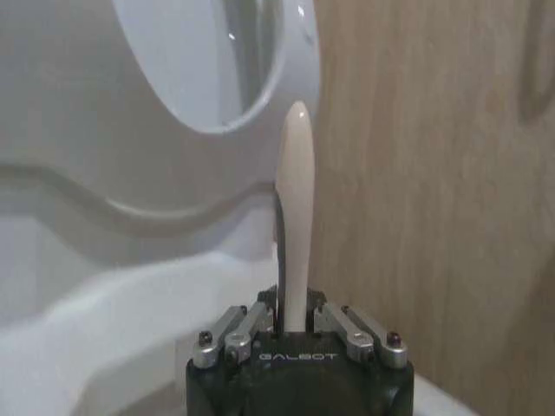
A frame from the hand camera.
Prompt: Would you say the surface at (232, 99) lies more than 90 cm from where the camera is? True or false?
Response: false

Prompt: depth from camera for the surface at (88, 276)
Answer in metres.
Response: 0.24 m

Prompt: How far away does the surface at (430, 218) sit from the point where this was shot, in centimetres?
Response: 60 cm

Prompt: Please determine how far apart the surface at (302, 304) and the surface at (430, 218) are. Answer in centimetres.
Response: 53 cm

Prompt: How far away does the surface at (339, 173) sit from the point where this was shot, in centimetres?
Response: 72 cm

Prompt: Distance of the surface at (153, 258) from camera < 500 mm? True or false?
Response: true

